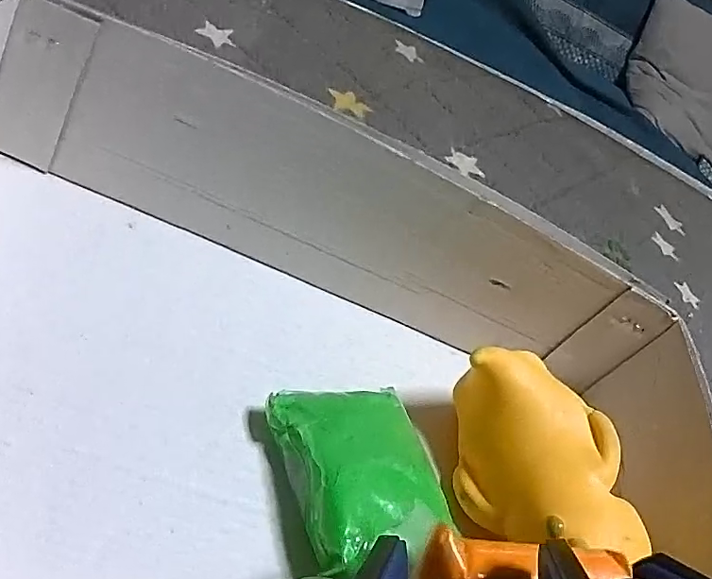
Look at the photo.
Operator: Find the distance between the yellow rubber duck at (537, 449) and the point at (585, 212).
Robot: 25.4 centimetres
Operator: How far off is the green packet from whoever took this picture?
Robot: 19.2 centimetres
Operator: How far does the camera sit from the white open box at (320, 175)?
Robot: 23.2 centimetres
